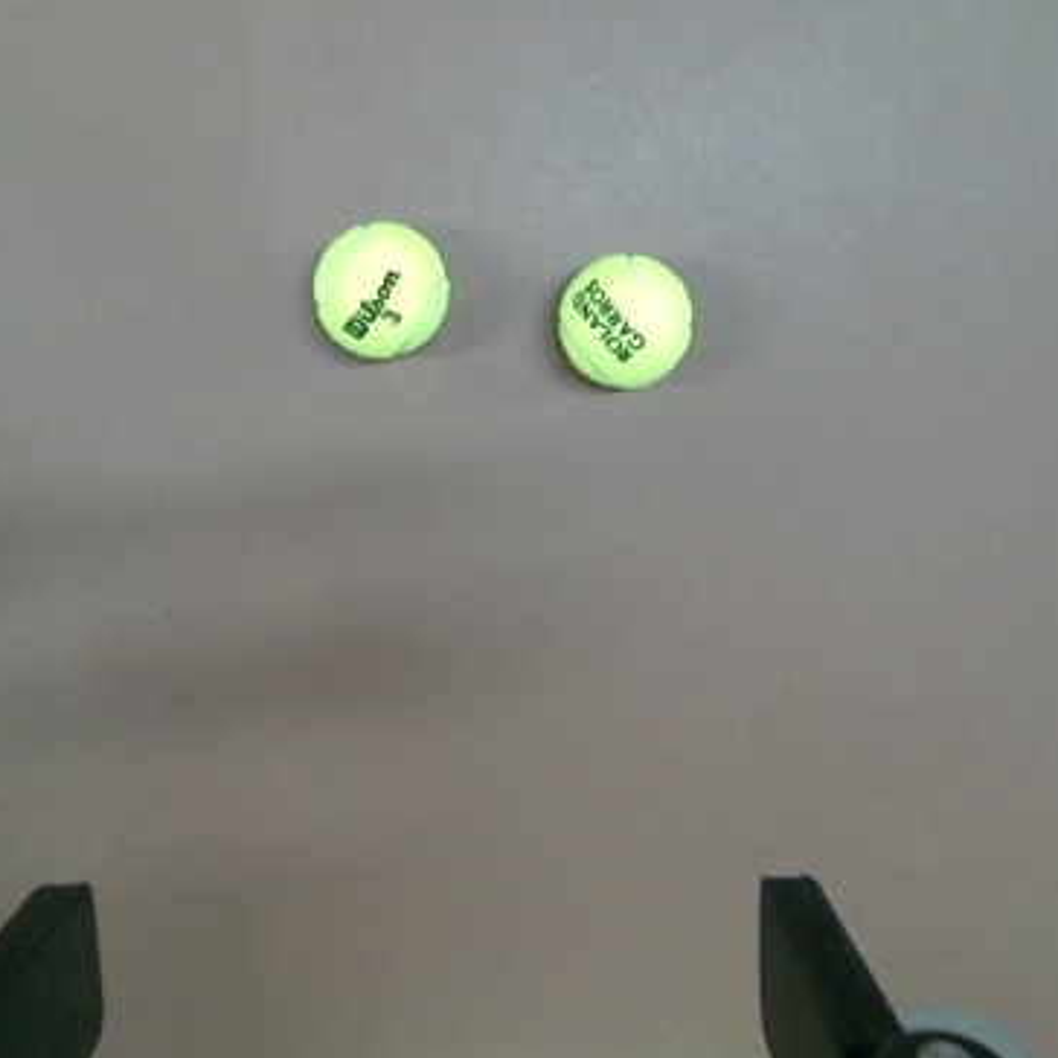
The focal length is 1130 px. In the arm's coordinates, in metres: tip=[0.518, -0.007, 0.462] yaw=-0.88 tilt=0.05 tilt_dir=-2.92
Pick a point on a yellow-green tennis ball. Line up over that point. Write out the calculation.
Yellow-green tennis ball: pixel (623, 303)
Where the gripper would land: (494, 464)
Gap right in the image: about 0.066 m
Gap up in the image: about 0.087 m
Image right, in the arm's axes = (cos(yaw), sin(yaw)) = (cos(-0.88), sin(-0.88)) = (0.637, -0.771)
Image up, in the arm's axes = (-sin(yaw), cos(yaw)) = (0.771, 0.637)
Move = gap right * image right + gap up * image up = 0.066 * (0.637, -0.771) + 0.087 * (0.771, 0.637) = (0.109, 0.005) m
Goal = tip + move = (0.518, -0.007) + (0.109, 0.005) = (0.627, -0.002) m
Distance to move = sqrt(0.109^2 + 0.005^2) = 0.109 m
Lined up already (within 0.02 m)? 0.109 >= 0.02, so no
